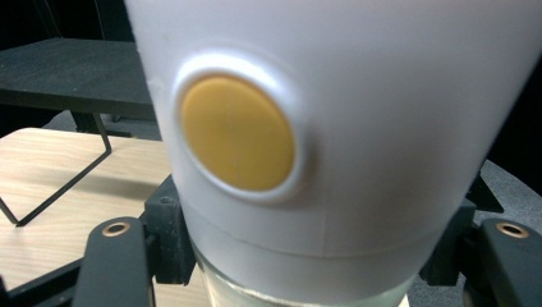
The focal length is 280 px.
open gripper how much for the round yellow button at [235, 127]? Roughly 0.8 inches.
